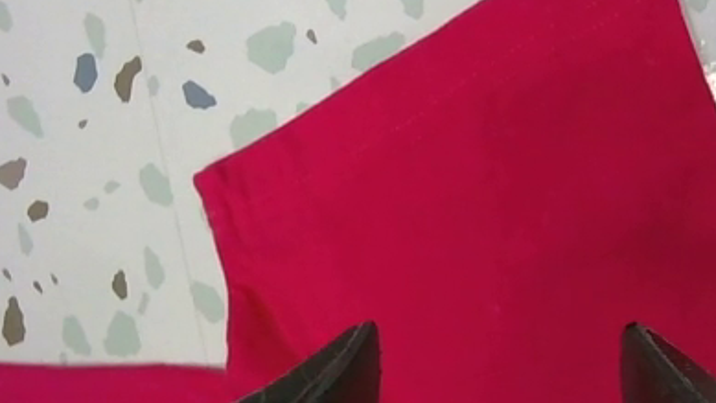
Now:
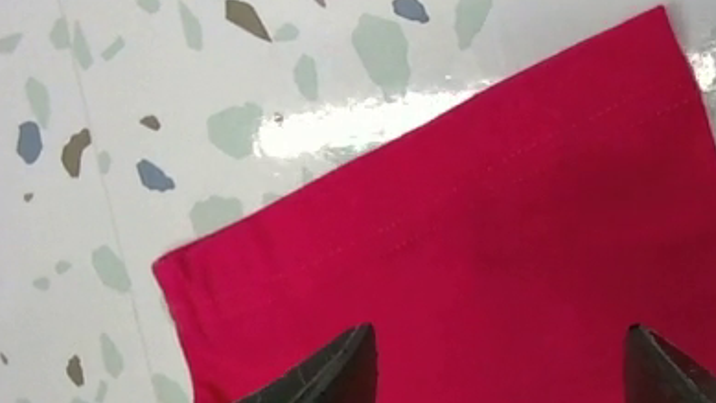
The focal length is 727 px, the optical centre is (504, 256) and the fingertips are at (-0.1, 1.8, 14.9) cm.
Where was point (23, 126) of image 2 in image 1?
[80, 58]
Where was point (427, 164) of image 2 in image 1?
[441, 65]
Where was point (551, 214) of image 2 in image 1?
[548, 101]
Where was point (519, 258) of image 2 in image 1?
[522, 144]
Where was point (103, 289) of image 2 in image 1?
[149, 205]
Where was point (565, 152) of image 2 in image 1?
[560, 44]
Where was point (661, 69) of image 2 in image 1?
out of view
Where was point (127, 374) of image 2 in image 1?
[168, 284]
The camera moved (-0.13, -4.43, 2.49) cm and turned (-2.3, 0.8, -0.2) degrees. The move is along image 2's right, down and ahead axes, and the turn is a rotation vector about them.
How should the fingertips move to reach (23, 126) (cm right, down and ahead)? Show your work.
Same point in image 1: (80, 58)
Lens distortion: small
Corrected for the turn = (80, 58) rotated by (2.3, -0.8, 0.2) degrees = (62, 23)
Parallax in y = 23 - 126 = -103 px
Pixels from centre = 23 - 256 = -233 px
Depth = (focal length * move down - pixels from centre * move ahead) / parallax = (727 * (-4.43) - (-233) * 2.49) / (-103) = (-3220.61 - (-580.17)) / (-103) = -2640.44 / (-103) = 25.6 cm
Right of the camera ≈ -17.2 cm
Down from the camera ≈ -4.7 cm
From the fingertips = (right, down, depth) - fingertips = (-17.2, -4.7, 25.6) - (-0.1, 1.8, 14.9) = (-17.1, -6.5, 10.7) cm
Between the fingers? no
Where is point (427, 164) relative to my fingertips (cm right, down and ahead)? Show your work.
Same point in image 1: (441, 65)
Lens distortion: small
Corrected for the turn = (441, 65) rotated by (2.3, -0.8, 0.2) degrees = (431, 33)
Parallax in y = 33 - 164 = -131 px
Pixels from centre = 33 - 256 = -223 px
Depth = (focal length * move down - pixels from centre * move ahead) / parallax = (727 * (-4.43) - (-223) * 2.49) / (-131) = (-3220.61 - (-555.27)) / (-131) = -2665.34 / (-131) = 20.3 cm
Right of the camera = (x - centre x) * depth / focal length = (427 - 504) * 20.3 / 727 = -2.2 cm
Down from the camera = (y - centre y) * depth / focal length = (164 - 256) * 20.3 / 727 = -2.6 cm
From the fingertips = (right, down, depth) - fingertips = (-2.2, -2.6, 20.3) - (-0.1, 1.8, 14.9) = (-2.1, -4.4, 5.4) cm
Between the fingers? no
